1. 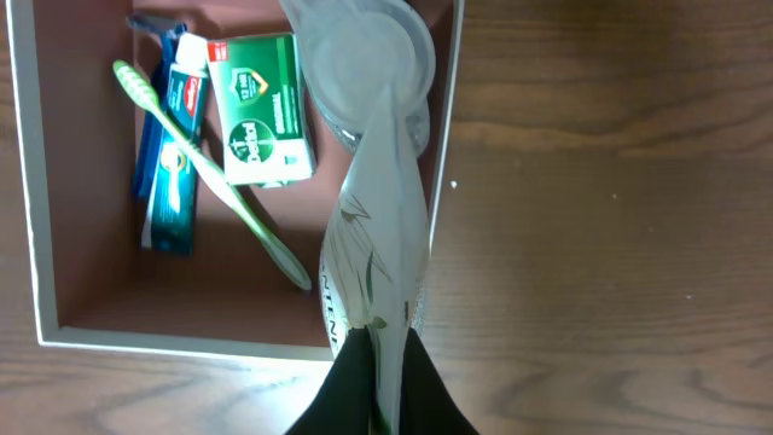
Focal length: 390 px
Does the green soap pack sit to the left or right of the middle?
Left
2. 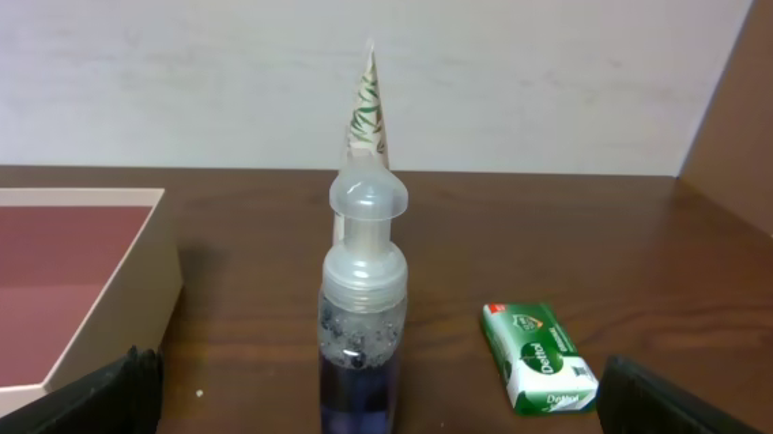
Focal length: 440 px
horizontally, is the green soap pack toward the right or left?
Right
